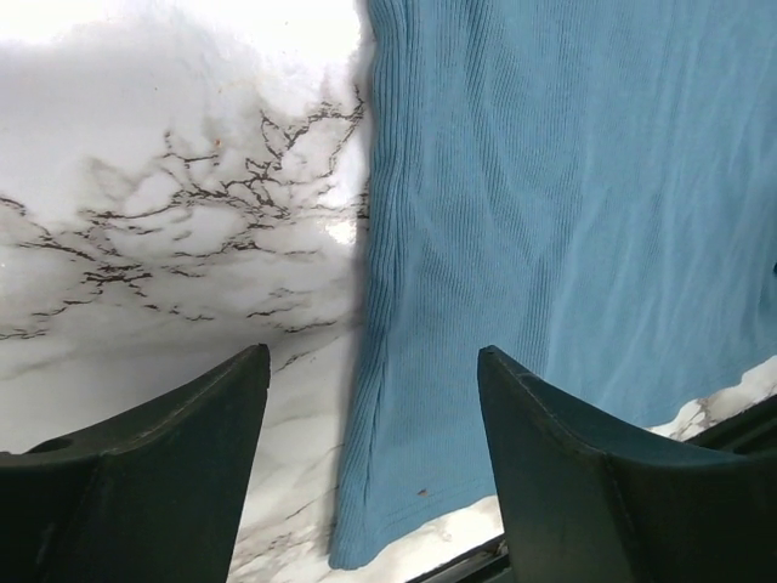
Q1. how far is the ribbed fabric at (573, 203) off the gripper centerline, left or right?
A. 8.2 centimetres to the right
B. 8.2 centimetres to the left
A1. A.

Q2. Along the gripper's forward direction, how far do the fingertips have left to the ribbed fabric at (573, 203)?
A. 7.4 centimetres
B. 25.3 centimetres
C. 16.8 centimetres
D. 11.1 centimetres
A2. A.

